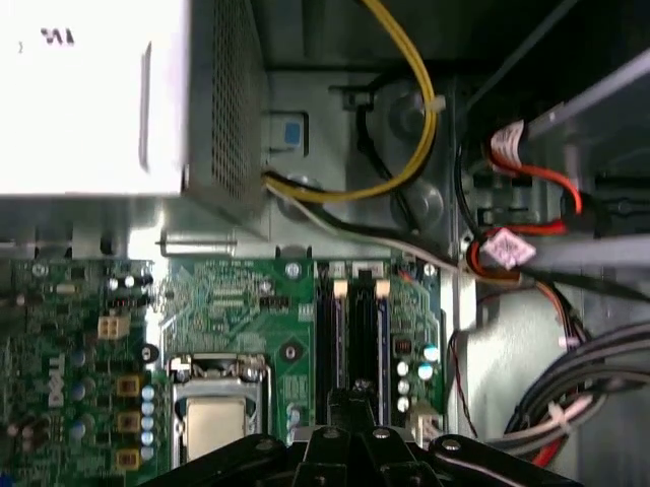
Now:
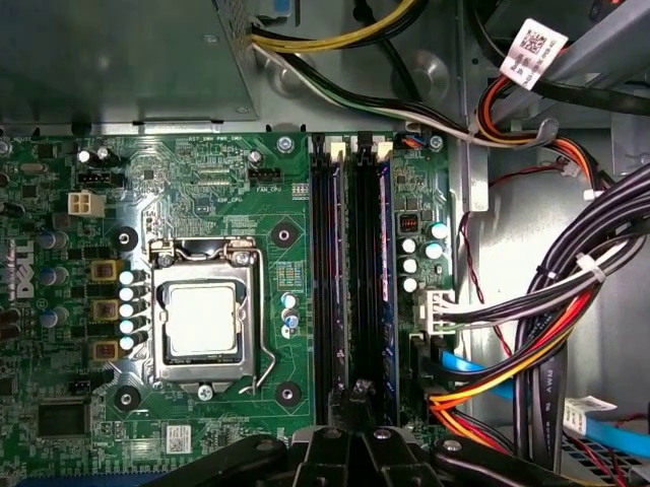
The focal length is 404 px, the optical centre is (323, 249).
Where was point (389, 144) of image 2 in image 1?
[386, 283]
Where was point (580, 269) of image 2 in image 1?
[551, 418]
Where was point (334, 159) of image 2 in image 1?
[337, 296]
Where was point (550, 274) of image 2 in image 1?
[526, 417]
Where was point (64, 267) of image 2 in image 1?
[91, 378]
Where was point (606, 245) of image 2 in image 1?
[575, 397]
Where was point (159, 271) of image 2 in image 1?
[178, 386]
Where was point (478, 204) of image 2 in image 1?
[467, 323]
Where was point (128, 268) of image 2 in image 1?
[149, 382]
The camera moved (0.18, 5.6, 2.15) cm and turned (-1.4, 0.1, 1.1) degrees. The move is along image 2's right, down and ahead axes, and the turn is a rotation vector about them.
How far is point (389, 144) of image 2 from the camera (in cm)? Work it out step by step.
In image 1: (386, 283)
Lens distortion: small
Without the rotation = (386, 283) rotated by (1.4, -0.1, -1.1) degrees = (386, 272)
Parallax in y = 272 − 144 = 128 px
Pixels from centre = 272 − 249 = 23 px
Depth = (focal length × move down − pixels from centre × move ahead) ÷ parallax = (404 × 5.6 − 23 × 2.15) ÷ 128 = (2262.4 − 49.45) ÷ 128 = 2212.95 ÷ 128 = 17.3 cm
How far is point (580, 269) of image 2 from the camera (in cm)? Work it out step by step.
In image 1: (551, 418)
Lens distortion: small
Without the rotation = (551, 418) rotated by (1.4, -0.1, -1.1) degrees = (551, 402)
Parallax in y = 402 − 269 = 133 px
Pixels from centre = 402 − 249 = 153 px
Depth = (focal length × move down − pixels from centre × move ahead) ÷ parallax = (404 × 5.6 − 153 × 2.15) ÷ 133 = (2262.4 − 328.95) ÷ 133 = 1933.45 ÷ 133 = 14.5 cm
